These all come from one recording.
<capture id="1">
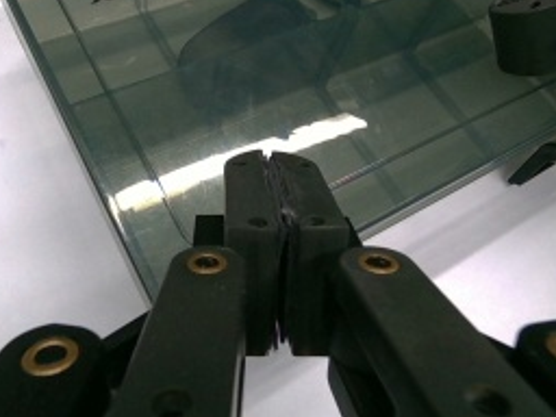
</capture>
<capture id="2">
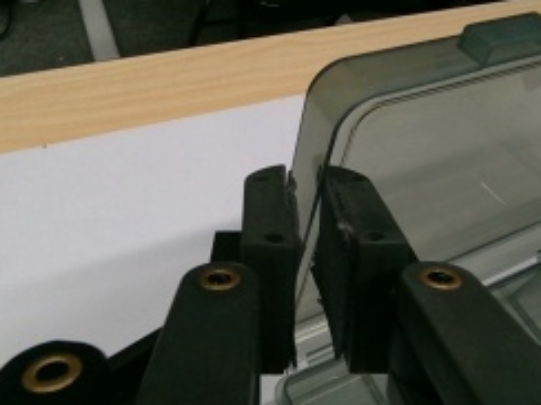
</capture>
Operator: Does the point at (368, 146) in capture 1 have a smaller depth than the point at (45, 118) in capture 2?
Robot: yes
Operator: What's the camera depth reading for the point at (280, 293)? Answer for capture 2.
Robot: ~3.2 inches
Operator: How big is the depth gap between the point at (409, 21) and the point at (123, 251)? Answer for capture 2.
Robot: ~8.6 inches
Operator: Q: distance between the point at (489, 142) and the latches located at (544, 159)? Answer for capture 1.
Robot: ~1.1 inches
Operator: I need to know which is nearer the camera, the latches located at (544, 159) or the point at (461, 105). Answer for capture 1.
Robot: the latches located at (544, 159)
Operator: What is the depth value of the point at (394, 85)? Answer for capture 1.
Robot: ~7.9 inches
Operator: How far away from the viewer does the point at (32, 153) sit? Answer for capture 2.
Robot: ~11.3 inches
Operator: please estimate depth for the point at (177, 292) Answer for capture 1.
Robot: ~2.7 inches
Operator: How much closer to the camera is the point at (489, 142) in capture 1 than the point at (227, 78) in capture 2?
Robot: 7.1 inches
